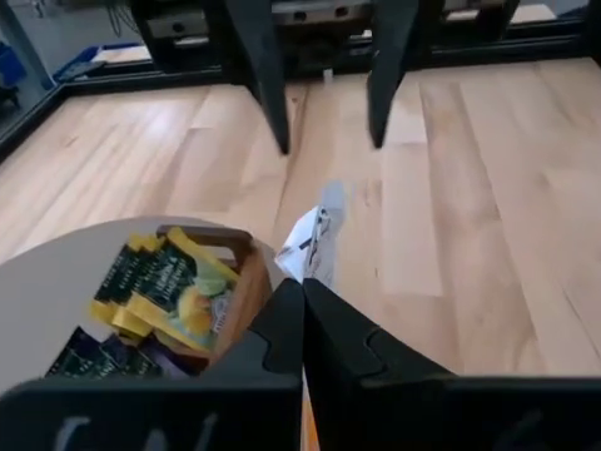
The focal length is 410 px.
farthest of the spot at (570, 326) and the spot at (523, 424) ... the spot at (570, 326)
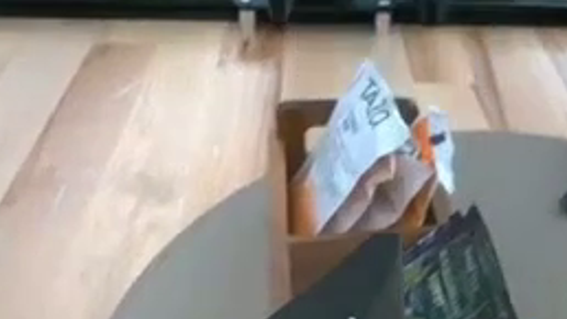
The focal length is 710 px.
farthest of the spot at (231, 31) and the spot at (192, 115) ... the spot at (231, 31)
